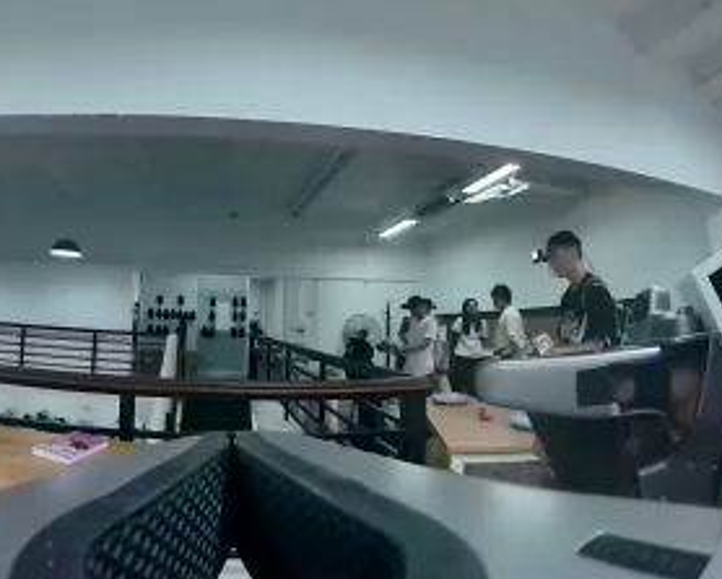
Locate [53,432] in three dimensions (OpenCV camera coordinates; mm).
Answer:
(-1207, 646, 1255)

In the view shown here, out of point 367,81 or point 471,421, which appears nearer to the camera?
point 367,81

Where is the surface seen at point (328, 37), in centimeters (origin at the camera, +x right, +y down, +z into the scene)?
(-9.2, -124.3, 174.8)

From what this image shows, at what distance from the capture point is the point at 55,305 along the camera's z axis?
5546 mm

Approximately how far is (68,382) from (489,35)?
2864 mm

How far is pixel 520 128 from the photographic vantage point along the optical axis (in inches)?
83.41

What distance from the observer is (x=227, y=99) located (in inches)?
60.40

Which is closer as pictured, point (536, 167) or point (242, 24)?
point (242, 24)

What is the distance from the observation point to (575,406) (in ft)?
0.665

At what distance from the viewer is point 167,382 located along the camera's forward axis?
4.728 feet

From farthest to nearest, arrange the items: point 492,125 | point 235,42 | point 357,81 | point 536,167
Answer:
1. point 536,167
2. point 492,125
3. point 357,81
4. point 235,42

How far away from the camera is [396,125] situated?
182.6cm

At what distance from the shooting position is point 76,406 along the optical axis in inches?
213.54

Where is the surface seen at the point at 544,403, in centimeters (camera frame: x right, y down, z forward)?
(9.5, 5.8, 20.6)

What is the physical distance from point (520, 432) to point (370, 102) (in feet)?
5.524

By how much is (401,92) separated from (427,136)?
256 mm

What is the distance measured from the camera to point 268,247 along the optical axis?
6.604m

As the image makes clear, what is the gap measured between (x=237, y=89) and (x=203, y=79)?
0.164 meters

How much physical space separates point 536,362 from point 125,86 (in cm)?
183.6

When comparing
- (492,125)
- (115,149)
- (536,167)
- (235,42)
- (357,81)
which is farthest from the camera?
(115,149)

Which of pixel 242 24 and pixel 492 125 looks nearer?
pixel 242 24

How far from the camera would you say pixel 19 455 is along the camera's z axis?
2.896 feet

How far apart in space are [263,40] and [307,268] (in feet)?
17.407
